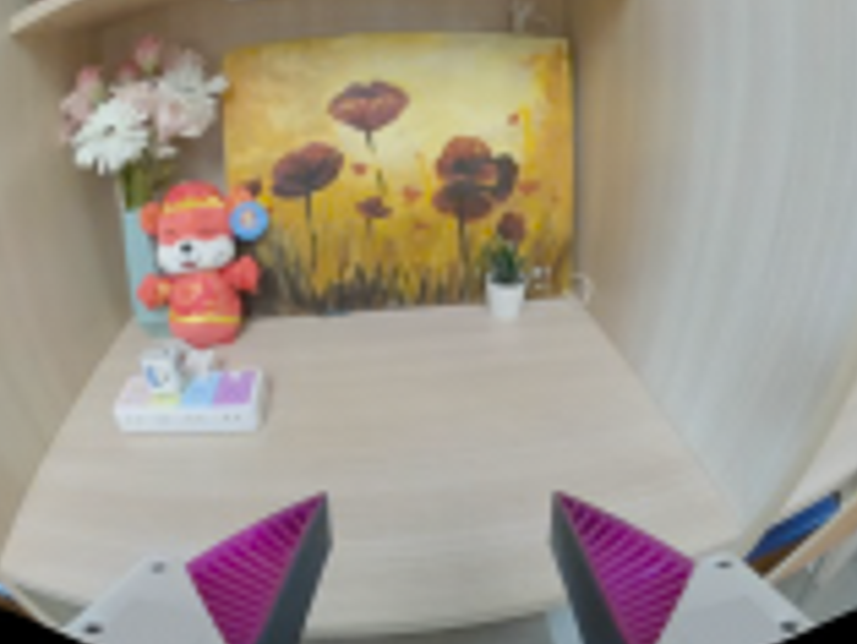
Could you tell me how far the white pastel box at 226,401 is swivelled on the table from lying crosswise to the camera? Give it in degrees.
7
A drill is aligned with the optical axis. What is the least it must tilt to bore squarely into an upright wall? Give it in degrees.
31
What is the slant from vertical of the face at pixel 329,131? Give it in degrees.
11
